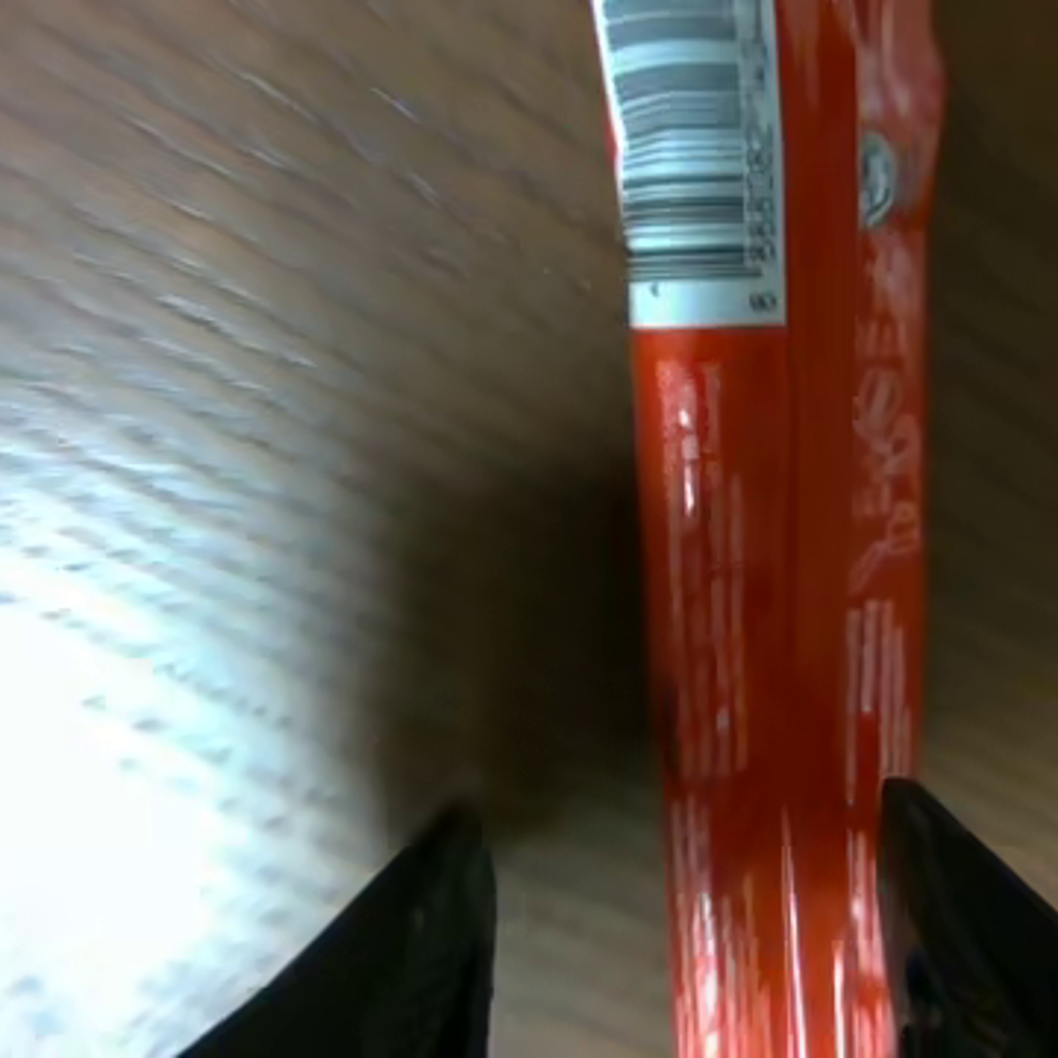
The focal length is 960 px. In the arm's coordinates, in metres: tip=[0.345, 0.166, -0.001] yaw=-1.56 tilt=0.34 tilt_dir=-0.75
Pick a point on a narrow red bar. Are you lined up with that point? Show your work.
Narrow red bar: pixel (756, 442)
Going straight down, the gripper lands at: (653, 860)
Error right in the picture ≈ 0.007 m
Error up in the picture ≈ 0.043 m
Picture right, in the arm's axes = (cos(yaw), sin(yaw)) = (cos(-1.56), sin(-1.56)) = (0.011, -1.000)
Picture up, in the arm's axes = (-sin(yaw), cos(yaw)) = (1.000, 0.011)
Move = error right · picture right + error up · picture up = 0.007 · (0.011, -1.000) + 0.043 · (1.000, 0.011) = (0.043, -0.007) m
Target = tip + move = (0.345, 0.166) + (0.043, -0.007) = (0.388, 0.159) m
Length of the move = √(0.043² + (-0.007)²) = 0.044 m
Lined up (within 0.02 m)? 0.044 ≥ 0.02, so no
